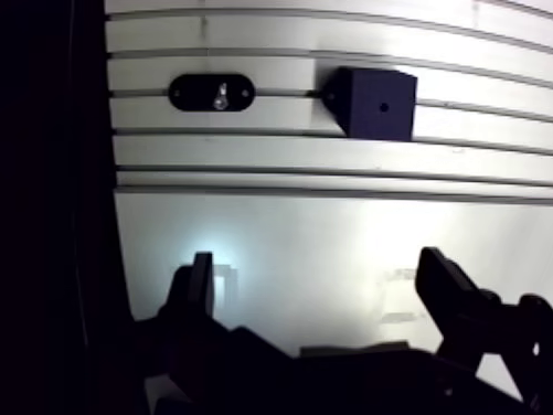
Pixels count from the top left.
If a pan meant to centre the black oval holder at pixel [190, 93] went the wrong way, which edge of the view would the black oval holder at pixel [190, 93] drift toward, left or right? left
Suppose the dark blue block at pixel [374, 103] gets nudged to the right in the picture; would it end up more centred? no
